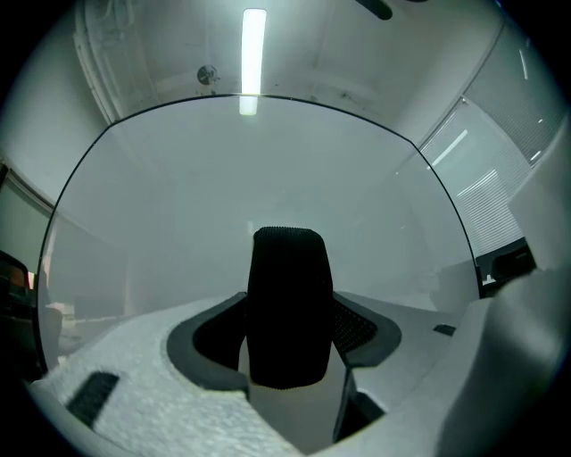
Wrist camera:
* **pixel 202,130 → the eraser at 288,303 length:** 27.3 centimeters
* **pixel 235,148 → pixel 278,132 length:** 8.3 centimeters
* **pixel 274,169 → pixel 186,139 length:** 15.5 centimeters
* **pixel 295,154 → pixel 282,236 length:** 13.6 centimeters
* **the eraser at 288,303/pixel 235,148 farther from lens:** pixel 235,148
